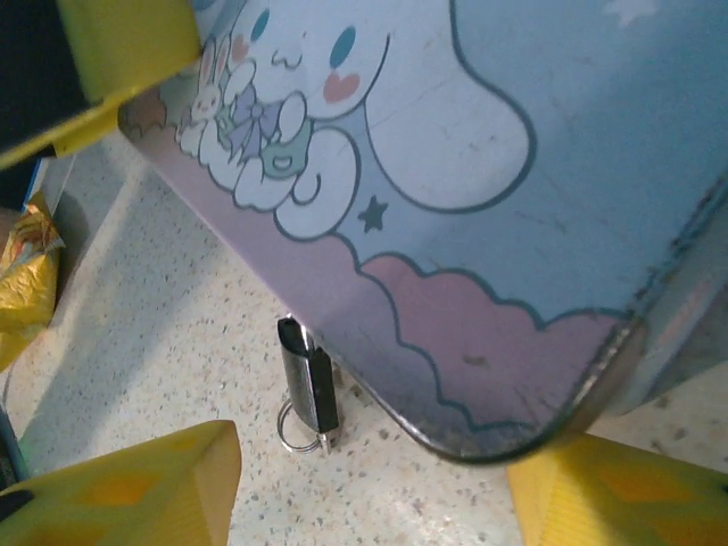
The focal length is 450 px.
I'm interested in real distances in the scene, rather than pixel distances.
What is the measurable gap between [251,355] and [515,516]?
126 millimetres

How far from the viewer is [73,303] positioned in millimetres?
354

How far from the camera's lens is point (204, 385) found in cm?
21.8

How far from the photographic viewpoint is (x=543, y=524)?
0.249 feet

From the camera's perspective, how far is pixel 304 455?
0.168 m

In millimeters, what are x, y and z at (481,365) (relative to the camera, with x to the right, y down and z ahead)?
(15, 11, 58)

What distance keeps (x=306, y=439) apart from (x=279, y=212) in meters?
0.112

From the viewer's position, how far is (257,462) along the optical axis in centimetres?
18.3

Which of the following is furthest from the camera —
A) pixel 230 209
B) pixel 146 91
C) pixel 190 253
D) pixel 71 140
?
pixel 190 253

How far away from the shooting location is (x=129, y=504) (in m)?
0.063

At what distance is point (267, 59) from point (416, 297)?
66mm

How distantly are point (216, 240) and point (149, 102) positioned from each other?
0.116 m

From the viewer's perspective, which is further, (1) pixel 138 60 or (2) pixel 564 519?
(1) pixel 138 60

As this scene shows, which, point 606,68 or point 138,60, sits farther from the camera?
point 138,60

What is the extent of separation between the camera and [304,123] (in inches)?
3.34

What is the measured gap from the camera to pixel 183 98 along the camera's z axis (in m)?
0.116

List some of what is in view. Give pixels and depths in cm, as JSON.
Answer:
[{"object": "pale blue cartoon tin", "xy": [512, 171], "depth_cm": 5.9}, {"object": "tiny grey key", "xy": [328, 439], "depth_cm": 16.2}, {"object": "padlock", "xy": [307, 378], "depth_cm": 14.2}]

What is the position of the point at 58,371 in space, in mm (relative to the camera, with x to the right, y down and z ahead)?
(-241, 74, 345)
